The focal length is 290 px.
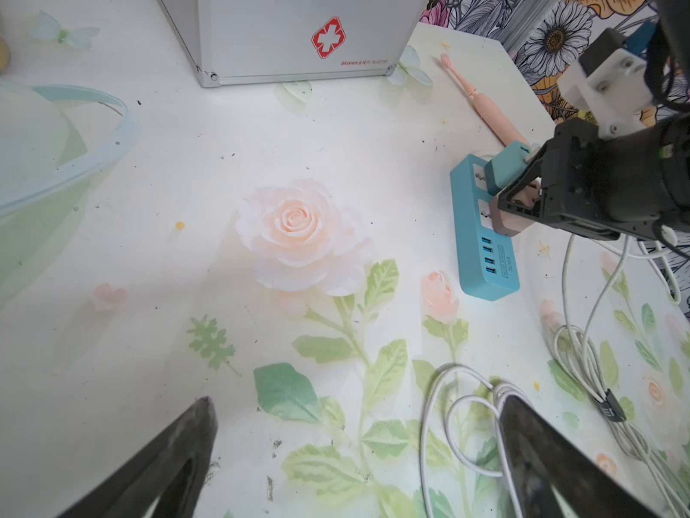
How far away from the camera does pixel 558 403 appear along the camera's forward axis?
11.19 inches

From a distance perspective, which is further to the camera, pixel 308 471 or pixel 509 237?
pixel 509 237

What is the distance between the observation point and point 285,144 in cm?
28.9

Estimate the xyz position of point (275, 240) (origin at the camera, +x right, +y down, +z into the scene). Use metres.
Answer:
(-0.057, -0.015, 0.248)

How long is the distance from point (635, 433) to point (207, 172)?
1.617ft

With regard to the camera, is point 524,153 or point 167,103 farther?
point 524,153

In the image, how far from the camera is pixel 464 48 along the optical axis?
1.715ft

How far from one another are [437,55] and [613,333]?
0.474 m

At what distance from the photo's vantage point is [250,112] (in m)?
0.290

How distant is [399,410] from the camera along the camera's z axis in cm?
22.9

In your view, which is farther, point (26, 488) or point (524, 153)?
point (524, 153)

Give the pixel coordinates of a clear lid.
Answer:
[23, 179]

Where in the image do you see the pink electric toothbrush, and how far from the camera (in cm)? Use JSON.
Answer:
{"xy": [473, 97], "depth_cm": 44.9}

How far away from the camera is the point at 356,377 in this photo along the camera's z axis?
22.7 cm

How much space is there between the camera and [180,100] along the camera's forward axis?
266 mm

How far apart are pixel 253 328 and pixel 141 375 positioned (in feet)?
0.221

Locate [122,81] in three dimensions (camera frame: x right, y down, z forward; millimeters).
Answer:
(-188, -142, 255)

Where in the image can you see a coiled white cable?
(450, 404)

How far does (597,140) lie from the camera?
198mm

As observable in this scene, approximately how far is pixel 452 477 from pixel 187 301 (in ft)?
0.759
